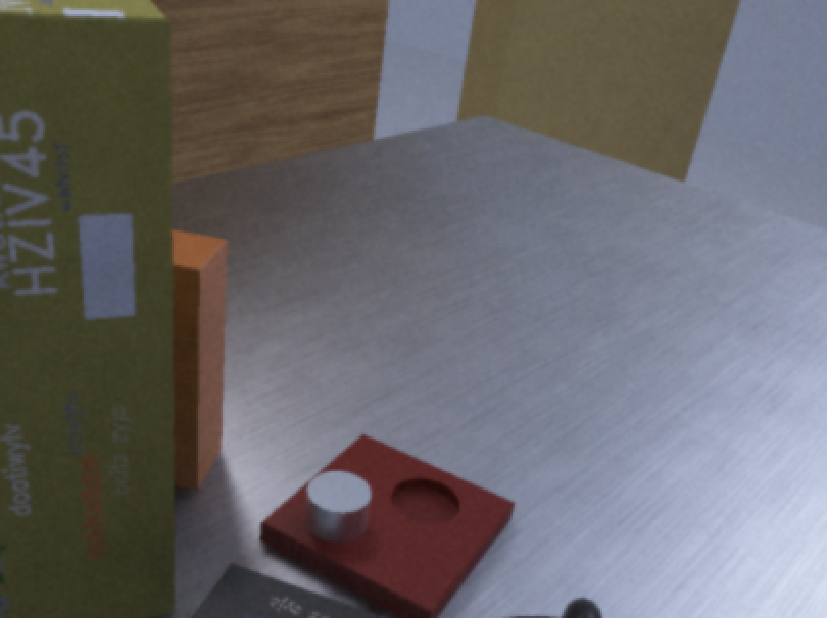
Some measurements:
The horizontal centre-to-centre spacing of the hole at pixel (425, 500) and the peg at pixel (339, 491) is 0.039 m.
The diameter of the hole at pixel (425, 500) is 0.028 m.
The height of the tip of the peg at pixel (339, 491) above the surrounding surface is 0.014 m.
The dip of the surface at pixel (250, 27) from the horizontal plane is 90°.
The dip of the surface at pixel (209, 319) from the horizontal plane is 90°.
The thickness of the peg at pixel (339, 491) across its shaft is 0.024 m.
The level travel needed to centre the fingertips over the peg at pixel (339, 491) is 0.158 m.
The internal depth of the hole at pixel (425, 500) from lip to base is 0.005 m.
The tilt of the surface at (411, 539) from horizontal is 0°.
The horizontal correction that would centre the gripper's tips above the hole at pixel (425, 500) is 0.176 m.
